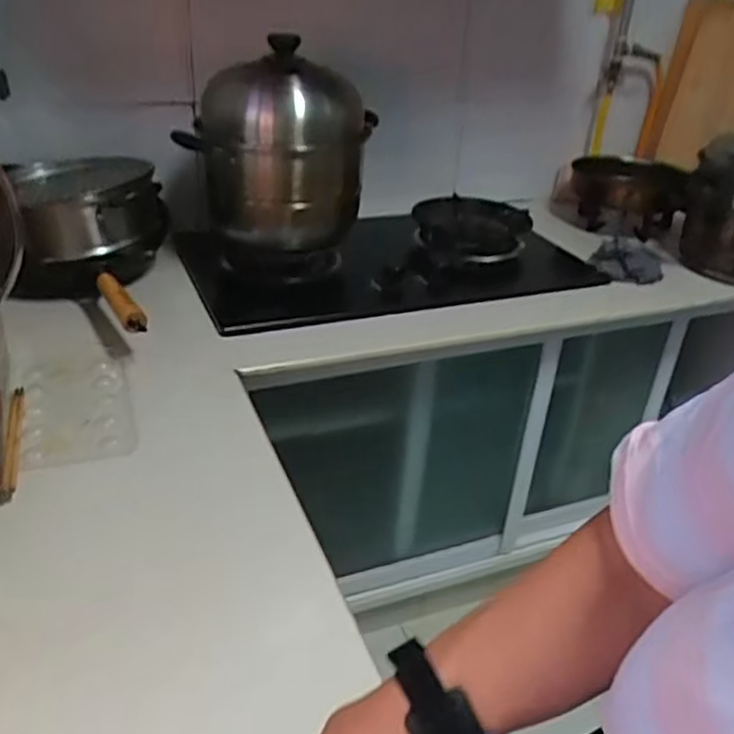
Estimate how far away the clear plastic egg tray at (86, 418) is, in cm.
88.2
